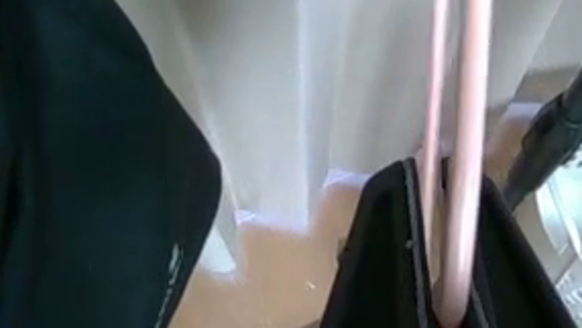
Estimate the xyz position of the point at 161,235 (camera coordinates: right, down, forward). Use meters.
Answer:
(-0.090, 0.052, 0.484)

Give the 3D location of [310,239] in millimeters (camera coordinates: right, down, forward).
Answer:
(39, 147, 1283)

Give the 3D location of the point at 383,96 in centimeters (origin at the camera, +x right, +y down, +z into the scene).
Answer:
(15.0, -10.7, 106.6)

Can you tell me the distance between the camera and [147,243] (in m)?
0.47

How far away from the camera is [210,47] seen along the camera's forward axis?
805 mm

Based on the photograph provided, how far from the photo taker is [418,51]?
3.155 feet

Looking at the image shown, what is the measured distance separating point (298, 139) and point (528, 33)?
1.291 ft

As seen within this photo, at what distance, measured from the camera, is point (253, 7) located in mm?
753

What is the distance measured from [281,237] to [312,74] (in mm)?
474

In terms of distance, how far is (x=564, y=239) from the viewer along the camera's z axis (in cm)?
92.0

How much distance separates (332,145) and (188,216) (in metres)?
0.68

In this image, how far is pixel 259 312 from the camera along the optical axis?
1.22 metres

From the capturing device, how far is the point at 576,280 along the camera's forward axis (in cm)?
92.2

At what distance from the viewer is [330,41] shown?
2.844 ft

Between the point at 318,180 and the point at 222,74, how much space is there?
416mm

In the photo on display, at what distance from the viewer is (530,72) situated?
125.5 centimetres
